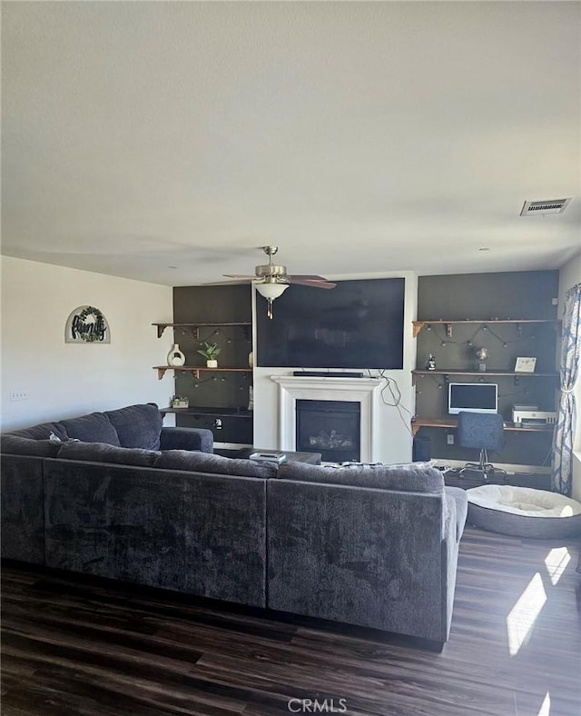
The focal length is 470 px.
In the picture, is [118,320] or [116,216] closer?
[116,216]

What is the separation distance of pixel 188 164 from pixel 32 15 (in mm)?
1045

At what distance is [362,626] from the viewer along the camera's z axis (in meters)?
2.63

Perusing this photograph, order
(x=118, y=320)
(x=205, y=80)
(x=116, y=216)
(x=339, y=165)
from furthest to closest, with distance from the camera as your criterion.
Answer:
(x=118, y=320)
(x=116, y=216)
(x=339, y=165)
(x=205, y=80)

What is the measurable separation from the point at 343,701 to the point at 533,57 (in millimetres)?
2634

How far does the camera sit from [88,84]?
1574mm

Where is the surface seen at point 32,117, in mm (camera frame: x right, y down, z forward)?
(-1000, -930, 1816)

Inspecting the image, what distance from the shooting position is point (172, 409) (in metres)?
7.12

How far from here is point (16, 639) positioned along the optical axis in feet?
8.48

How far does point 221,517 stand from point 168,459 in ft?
1.69

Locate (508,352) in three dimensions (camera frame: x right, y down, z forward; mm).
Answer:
(2837, -77, 6094)

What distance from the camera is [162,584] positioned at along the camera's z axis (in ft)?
9.70

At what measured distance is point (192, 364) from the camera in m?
7.41

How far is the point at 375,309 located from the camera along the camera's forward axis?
6.12 meters

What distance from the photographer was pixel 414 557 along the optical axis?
252 centimetres

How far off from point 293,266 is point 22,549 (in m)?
3.80

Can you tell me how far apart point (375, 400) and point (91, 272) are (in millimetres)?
3877

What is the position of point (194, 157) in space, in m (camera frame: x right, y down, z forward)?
(-0.45, -0.94, 2.20)

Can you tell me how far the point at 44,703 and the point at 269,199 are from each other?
2.81 meters

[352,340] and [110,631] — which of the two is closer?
[110,631]

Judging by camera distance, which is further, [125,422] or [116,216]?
[125,422]

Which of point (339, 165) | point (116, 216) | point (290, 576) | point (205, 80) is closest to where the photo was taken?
point (205, 80)

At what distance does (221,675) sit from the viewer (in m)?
2.31
